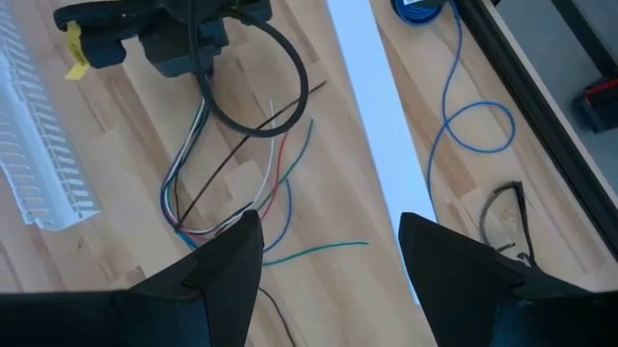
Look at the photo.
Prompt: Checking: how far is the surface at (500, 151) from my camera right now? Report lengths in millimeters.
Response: 380mm

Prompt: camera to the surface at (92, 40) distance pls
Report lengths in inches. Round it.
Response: 11in

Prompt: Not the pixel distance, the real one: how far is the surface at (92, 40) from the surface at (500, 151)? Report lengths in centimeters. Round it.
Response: 45cm

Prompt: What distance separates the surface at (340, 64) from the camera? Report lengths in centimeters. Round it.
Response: 39cm

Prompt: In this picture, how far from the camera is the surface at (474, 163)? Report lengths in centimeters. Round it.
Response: 38cm

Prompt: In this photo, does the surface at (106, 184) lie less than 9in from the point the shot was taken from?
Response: no

